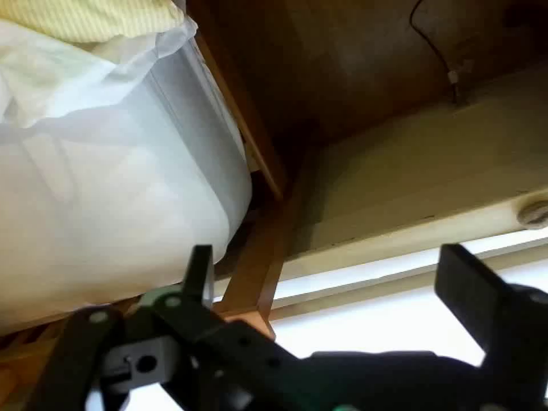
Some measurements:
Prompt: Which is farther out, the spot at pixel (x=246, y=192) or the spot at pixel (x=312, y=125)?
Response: The spot at pixel (x=312, y=125)

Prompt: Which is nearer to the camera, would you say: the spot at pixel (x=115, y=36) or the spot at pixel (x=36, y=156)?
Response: The spot at pixel (x=115, y=36)

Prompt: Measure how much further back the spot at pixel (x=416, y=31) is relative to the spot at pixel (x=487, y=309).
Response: 1065 millimeters

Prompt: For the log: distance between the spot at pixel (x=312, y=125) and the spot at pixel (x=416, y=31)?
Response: 395 millimeters

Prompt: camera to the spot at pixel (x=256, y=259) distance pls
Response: 727 millimeters

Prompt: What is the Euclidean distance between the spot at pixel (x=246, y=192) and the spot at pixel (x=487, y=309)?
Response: 668 millimeters

